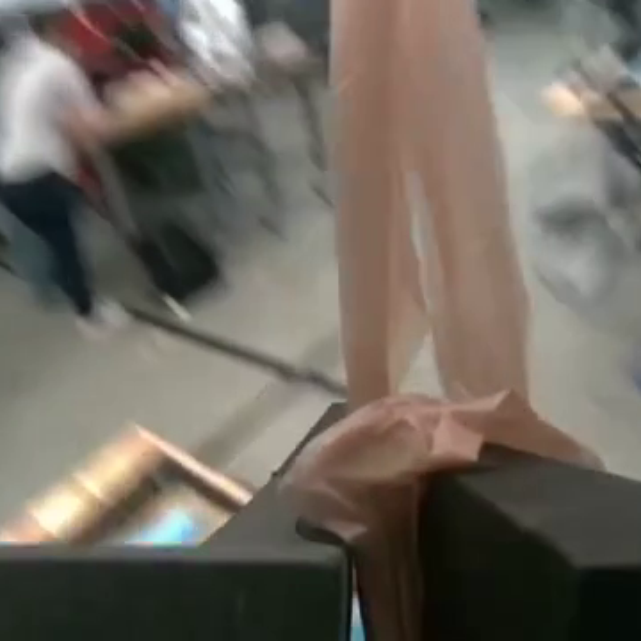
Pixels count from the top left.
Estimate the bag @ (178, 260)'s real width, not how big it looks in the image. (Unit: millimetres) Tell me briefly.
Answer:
The width of the bag @ (178, 260) is 352 mm.
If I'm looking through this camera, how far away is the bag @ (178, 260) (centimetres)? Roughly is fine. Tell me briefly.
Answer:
Measured from the camera, the bag @ (178, 260) is 333 cm away.
